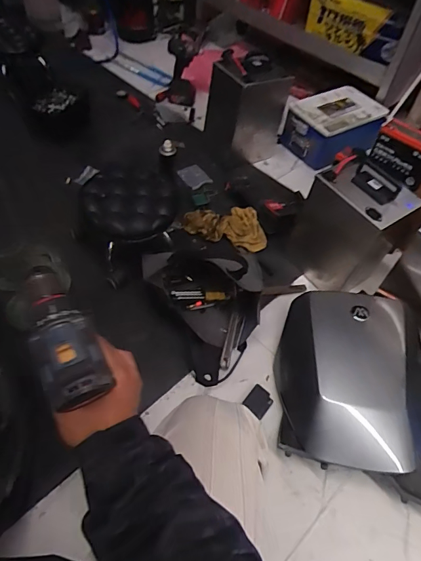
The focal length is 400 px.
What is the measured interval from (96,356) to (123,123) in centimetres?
143.8

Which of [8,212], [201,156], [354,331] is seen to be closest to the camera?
[354,331]

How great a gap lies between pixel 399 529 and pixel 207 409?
612mm

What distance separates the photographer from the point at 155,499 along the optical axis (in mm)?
371

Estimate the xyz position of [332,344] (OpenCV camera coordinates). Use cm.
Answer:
(31.3, 16.4, 102.9)

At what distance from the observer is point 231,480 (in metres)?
0.505

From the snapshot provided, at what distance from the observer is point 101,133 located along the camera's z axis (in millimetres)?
1535

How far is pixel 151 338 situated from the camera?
3.469 feet

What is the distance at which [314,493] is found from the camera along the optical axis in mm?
884

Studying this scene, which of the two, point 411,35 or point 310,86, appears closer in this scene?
point 411,35

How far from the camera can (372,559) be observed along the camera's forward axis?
32.25 inches

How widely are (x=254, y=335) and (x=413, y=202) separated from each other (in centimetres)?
52.6

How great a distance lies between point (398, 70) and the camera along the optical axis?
1556mm

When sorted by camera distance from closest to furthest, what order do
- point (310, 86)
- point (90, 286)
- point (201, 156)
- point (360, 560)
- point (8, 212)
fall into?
point (360, 560)
point (90, 286)
point (8, 212)
point (201, 156)
point (310, 86)

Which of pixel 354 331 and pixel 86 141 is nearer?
pixel 354 331

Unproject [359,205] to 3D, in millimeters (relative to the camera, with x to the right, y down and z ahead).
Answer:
(370, -186, 996)

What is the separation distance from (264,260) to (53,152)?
0.961m

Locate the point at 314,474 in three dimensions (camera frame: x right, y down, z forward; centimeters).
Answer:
(23.4, 43.7, 90.4)

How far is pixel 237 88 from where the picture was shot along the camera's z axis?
132.7cm

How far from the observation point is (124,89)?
1696 millimetres

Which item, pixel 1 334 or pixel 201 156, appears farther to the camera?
pixel 201 156

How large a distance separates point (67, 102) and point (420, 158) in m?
1.214

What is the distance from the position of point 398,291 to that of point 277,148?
30.48 inches
